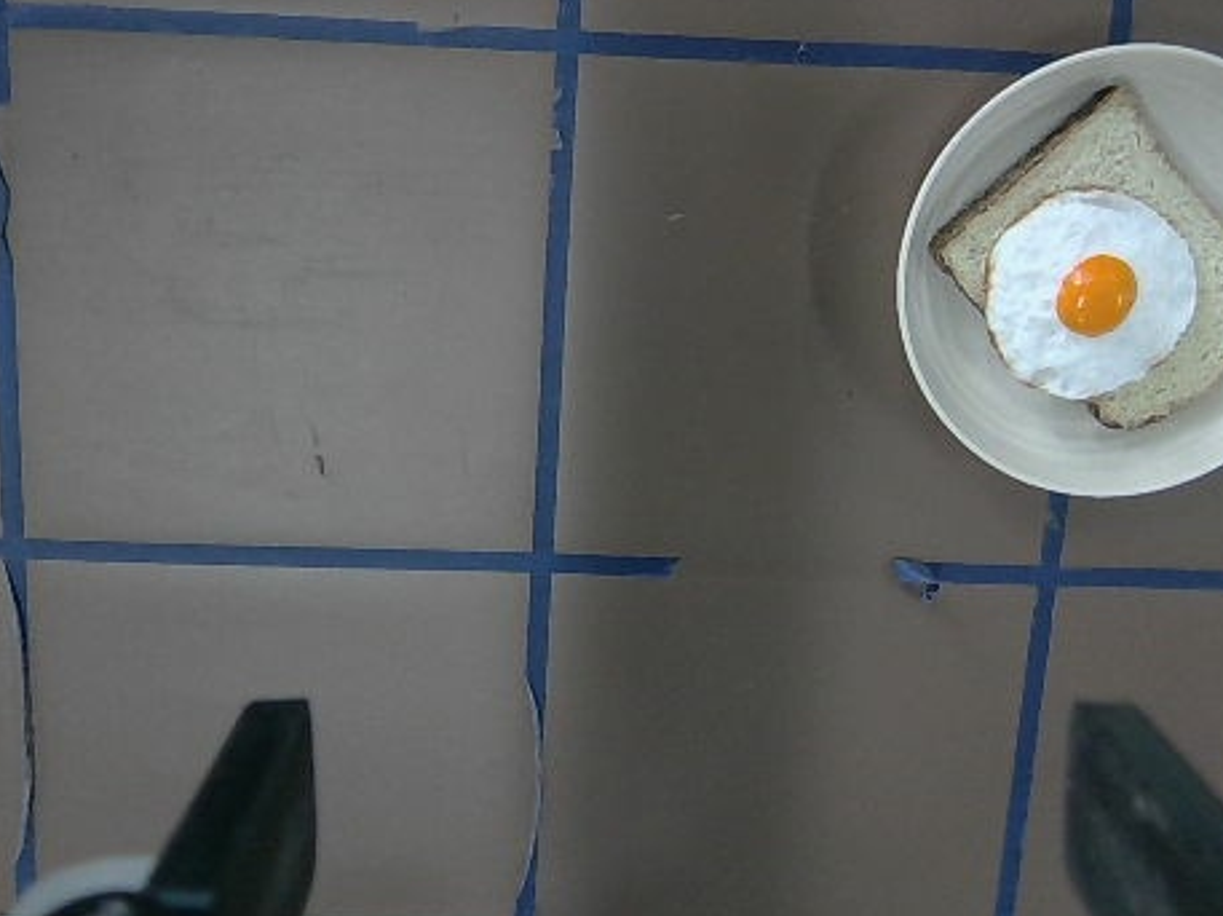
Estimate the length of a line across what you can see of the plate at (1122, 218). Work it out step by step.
True span ≈ 19.8 cm
Edge pixels: (1122, 46), (1122, 494)
Span in pixels = 494 − 46 = 448 px
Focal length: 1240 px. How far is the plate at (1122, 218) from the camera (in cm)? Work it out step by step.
Distance = focal length × true span / span in pixels = 1240 × 19.8 / 448 = 54.8 cm
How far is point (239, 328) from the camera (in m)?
0.551
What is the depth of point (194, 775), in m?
0.592
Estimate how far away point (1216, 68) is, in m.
0.520
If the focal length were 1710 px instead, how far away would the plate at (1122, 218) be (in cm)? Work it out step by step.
Distance = focal length × true span / span in pixels = 1710 × 19.8 / 448 = 75.6 cm
